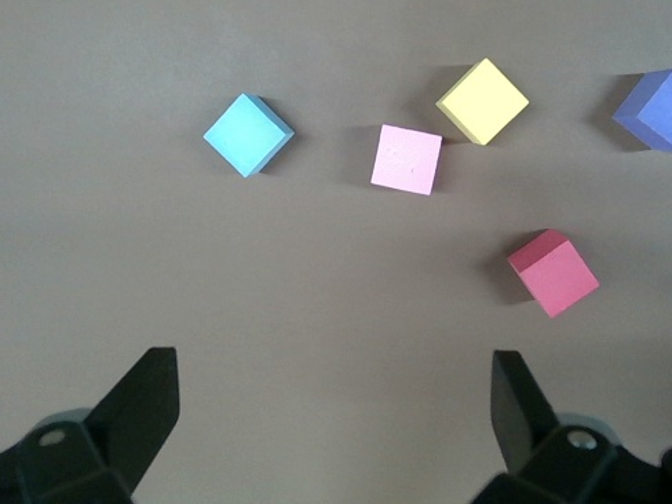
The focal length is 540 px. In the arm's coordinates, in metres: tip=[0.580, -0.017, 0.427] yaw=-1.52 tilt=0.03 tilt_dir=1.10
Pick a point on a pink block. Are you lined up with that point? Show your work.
Pink block: at (408, 153)
Spot straight below the gripper: (369, 206)
Gap right in the picture ~ 0.042 m
Gap up in the picture ~ 0.059 m
Picture right, in the arm's axes = (cos(yaw), sin(yaw)) = (cos(-1.52), sin(-1.52)) = (0.051, -0.999)
Picture up, in the arm's axes = (-sin(yaw), cos(yaw)) = (0.999, 0.051)
Move = gap right * picture right + gap up * picture up = 0.042 * (0.051, -0.999) + 0.059 * (0.999, 0.051) = (0.061, -0.039) m
Target = tip + move = (0.580, -0.017) + (0.061, -0.039) = (0.641, -0.056) m
Length of the move = sqrt(0.061**2 + (-0.039)**2) = 0.072 m
Lined up (within 0.02 m)? 0.072 >= 0.02, so no
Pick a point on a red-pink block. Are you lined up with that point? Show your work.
Red-pink block: at (551, 269)
Spot straight below the gripper: (369, 206)
Gap right in the picture ~ 0.185 m
Gap up in the picture ~ -0.060 m
Picture right, in the arm's axes = (cos(yaw), sin(yaw)) = (cos(-1.52), sin(-1.52)) = (0.051, -0.999)
Picture up, in the arm's axes = (-sin(yaw), cos(yaw)) = (0.999, 0.051)
Move = gap right * picture right + gap up * picture up = 0.185 * (0.051, -0.999) + (-0.060) * (0.999, 0.051) = (-0.051, -0.188) m
Target = tip + move = (0.580, -0.017) + (-0.051, -0.188) = (0.529, -0.205) m
Length of the move = sqrt((-0.051)**2 + (-0.188)**2) = 0.195 m
Lined up (within 0.02 m)? 0.195 >= 0.02, so no
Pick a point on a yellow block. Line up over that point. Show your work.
Yellow block: at (484, 101)
Spot straight below the gripper: (369, 206)
Gap right in the picture ~ 0.116 m
Gap up in the picture ~ 0.109 m
Picture right, in the arm's axes = (cos(yaw), sin(yaw)) = (cos(-1.52), sin(-1.52)) = (0.051, -0.999)
Picture up, in the arm's axes = (-sin(yaw), cos(yaw)) = (0.999, 0.051)
Move = gap right * picture right + gap up * picture up = 0.116 * (0.051, -0.999) + 0.109 * (0.999, 0.051) = (0.115, -0.110) m
Target = tip + move = (0.580, -0.017) + (0.115, -0.110) = (0.695, -0.127) m
Length of the move = sqrt(0.115**2 + (-0.110)**2) = 0.159 m
Lined up to begin with (within 0.02 m)? 0.159 >= 0.02, so no
